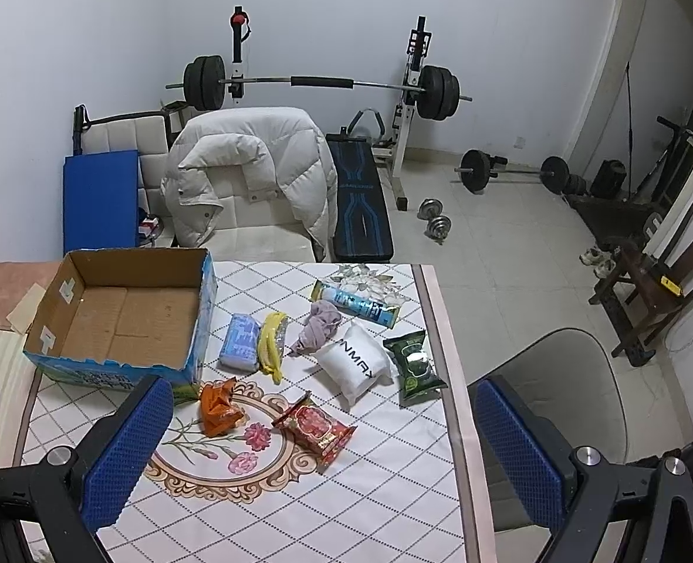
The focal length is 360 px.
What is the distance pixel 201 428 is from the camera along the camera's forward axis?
48.3cm

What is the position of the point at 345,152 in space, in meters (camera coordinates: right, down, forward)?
(0.003, -0.786, 2.097)

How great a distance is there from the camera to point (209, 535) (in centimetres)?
38.1

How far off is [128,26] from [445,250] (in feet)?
6.39

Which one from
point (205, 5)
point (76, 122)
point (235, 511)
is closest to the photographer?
point (235, 511)

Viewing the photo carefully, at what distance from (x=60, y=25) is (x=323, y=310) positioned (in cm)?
123.0

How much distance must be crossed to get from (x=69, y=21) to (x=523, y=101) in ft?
8.66

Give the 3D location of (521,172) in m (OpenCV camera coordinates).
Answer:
(1.409, -0.855, 2.533)

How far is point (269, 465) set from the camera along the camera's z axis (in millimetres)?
466

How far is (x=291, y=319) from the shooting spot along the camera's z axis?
636mm

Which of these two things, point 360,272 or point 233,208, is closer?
point 360,272

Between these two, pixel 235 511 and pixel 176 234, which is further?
pixel 176 234

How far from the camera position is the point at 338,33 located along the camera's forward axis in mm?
1685

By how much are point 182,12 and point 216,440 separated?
6.823ft

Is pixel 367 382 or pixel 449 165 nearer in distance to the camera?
pixel 367 382

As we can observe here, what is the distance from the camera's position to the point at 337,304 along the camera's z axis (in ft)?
2.15

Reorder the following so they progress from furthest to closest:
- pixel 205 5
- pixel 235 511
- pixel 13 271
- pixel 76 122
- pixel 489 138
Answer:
pixel 489 138 > pixel 205 5 > pixel 76 122 > pixel 13 271 > pixel 235 511

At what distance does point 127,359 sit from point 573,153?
3166 mm

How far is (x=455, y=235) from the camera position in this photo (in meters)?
1.98

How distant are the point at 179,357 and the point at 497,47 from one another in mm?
2383

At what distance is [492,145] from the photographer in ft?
7.86

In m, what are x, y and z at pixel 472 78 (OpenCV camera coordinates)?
(0.842, -1.306, 1.968)

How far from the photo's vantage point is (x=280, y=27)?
5.274ft
